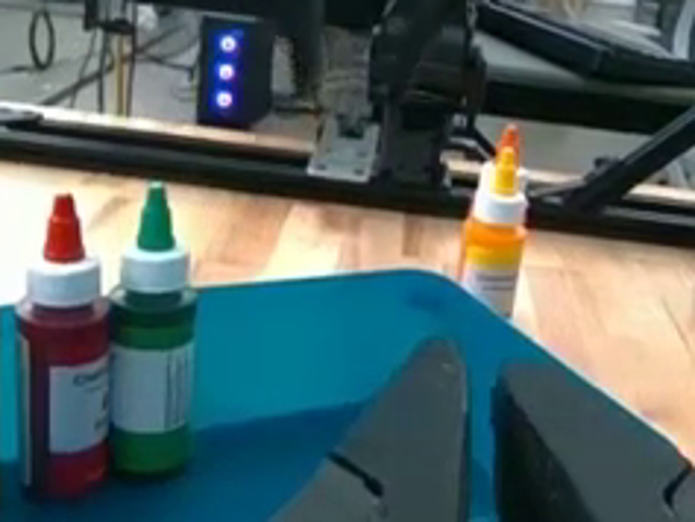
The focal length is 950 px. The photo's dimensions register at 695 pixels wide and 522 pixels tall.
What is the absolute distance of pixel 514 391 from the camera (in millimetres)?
93

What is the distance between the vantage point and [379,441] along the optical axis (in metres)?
0.079

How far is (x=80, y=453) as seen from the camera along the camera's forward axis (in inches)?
15.89

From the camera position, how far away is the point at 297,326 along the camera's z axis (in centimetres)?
46.4

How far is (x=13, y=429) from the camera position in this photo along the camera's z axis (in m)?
0.419

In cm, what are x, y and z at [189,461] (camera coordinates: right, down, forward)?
(-7.0, 9.0, 43.7)

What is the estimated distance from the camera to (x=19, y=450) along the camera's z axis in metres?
0.419

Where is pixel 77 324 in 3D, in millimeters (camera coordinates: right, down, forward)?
(-107, 25, 387)

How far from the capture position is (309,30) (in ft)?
1.274

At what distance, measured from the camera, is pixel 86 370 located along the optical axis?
0.394 meters

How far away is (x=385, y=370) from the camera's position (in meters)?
0.496

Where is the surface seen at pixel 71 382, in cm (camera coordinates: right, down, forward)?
(-11.1, 4.9, 39.3)
